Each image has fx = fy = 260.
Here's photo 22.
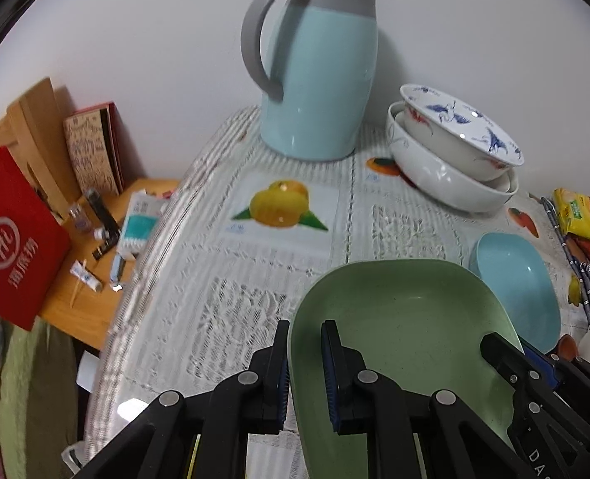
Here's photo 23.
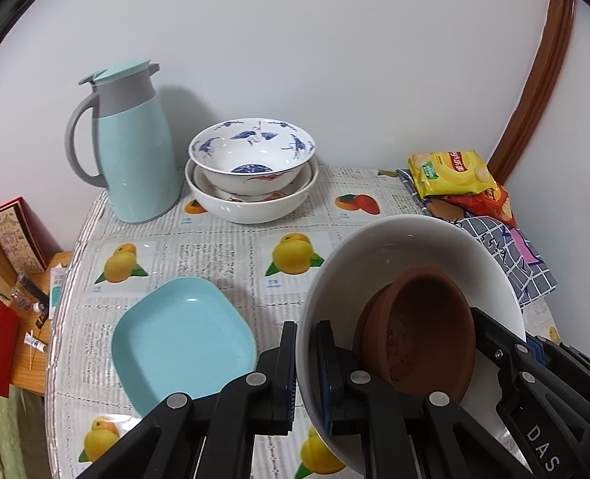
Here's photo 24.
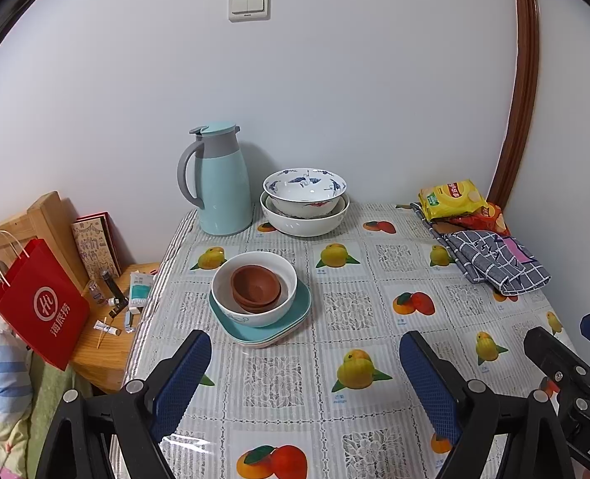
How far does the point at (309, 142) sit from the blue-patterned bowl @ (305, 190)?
approx. 12.2 centimeters
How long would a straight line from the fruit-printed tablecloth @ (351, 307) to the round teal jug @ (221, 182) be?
approx. 34.5 centimeters
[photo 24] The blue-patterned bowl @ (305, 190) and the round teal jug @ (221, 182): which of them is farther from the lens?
the blue-patterned bowl
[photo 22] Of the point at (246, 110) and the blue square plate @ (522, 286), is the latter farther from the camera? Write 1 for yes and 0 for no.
0
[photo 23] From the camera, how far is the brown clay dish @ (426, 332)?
approx. 11.6 centimeters
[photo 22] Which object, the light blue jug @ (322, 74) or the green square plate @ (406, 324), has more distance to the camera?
the light blue jug
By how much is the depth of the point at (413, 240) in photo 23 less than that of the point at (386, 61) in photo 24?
36.2 centimeters
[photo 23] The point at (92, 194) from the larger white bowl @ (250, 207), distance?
approx. 40.5 centimeters
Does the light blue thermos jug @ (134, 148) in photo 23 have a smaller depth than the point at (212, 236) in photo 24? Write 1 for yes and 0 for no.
1
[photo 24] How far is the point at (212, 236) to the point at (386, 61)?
approx. 59.0 centimeters
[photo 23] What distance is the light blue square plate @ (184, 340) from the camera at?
approx. 24.0 centimeters
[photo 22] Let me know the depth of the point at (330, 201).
approx. 25.6 centimeters
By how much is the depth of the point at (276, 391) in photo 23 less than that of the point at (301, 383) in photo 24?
23.1 centimeters
